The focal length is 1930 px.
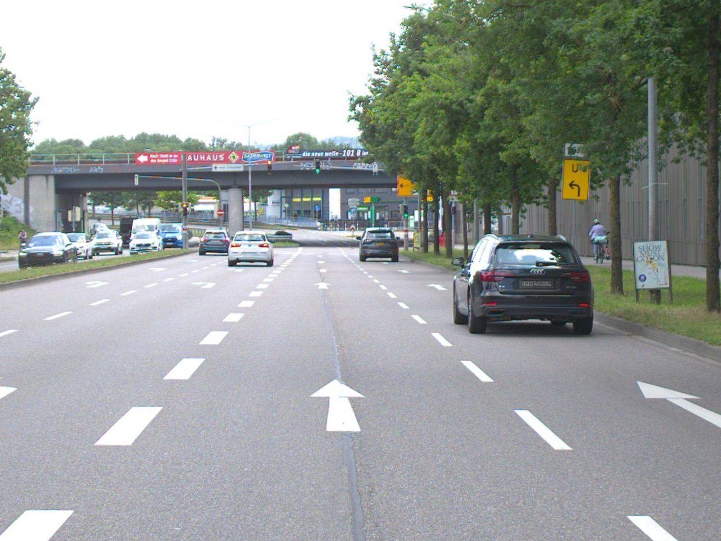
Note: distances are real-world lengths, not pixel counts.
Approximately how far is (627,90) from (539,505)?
29.9 m

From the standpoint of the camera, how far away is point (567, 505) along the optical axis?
10537 mm

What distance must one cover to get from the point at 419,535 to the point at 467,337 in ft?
56.2

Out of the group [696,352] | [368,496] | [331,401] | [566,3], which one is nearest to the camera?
[368,496]

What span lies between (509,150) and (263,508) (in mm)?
50626

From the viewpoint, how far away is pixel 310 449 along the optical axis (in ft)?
43.0

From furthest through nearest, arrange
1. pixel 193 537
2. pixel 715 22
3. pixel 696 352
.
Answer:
pixel 715 22 → pixel 696 352 → pixel 193 537

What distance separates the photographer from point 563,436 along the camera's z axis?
1413cm

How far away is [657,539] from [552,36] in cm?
3253

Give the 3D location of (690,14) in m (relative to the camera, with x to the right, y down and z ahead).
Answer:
(4.73, -3.65, 27.61)

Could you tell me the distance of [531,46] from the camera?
134ft

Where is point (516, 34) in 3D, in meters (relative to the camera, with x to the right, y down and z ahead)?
(3.29, -4.91, 40.43)

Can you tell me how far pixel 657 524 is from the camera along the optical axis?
9941 millimetres

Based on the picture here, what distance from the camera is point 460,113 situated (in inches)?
2345

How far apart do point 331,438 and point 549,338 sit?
12.9 meters

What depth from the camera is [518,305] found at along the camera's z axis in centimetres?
2620

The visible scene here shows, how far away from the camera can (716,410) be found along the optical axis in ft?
53.0

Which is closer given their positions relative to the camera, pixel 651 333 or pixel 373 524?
pixel 373 524

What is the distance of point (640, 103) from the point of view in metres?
40.1

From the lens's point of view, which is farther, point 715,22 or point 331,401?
point 715,22

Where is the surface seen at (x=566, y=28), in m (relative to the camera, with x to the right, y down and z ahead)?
(4.17, -4.86, 39.06)

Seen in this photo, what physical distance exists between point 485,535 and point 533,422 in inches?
218

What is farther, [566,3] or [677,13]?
[566,3]
